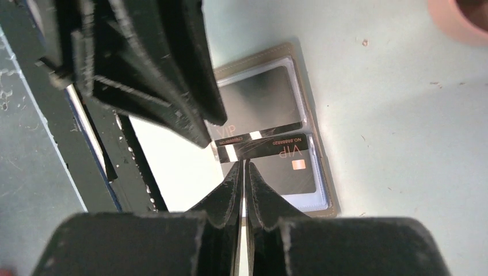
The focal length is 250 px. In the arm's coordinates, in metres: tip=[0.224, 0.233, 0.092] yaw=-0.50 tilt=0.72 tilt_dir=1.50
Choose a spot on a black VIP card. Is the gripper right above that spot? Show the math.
Black VIP card: at (271, 148)
Spot straight below the gripper: (274, 136)
Offset right in the picture ≈ -0.002 m
Offset up in the picture ≈ -0.011 m
Picture right, in the arm's axes = (cos(yaw), sin(yaw)) = (cos(-0.50), sin(-0.50)) = (0.878, -0.479)
Picture up, in the arm's axes = (-sin(yaw), cos(yaw)) = (0.479, 0.878)
Move = offset right × picture right + offset up × picture up = -0.002 × (0.878, -0.479) + (-0.011) × (0.479, 0.878) = (-0.007, -0.009) m
New position = tip + move = (0.224, 0.233) + (-0.007, -0.009) = (0.217, 0.224) m
Length of the move = √((-0.007)² + (-0.009)²) = 0.011 m
Lined up (within 0.02 m)? 0.011 < 0.02, so yes
